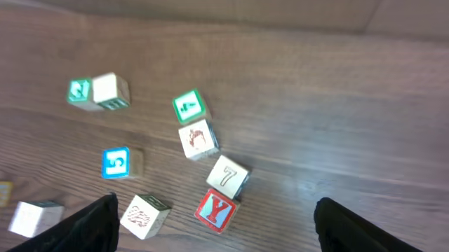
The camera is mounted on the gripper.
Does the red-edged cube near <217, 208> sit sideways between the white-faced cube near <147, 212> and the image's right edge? Yes
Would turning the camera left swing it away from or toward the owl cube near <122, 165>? Toward
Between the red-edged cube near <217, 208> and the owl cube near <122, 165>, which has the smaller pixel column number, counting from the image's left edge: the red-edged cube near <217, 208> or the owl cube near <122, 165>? The owl cube
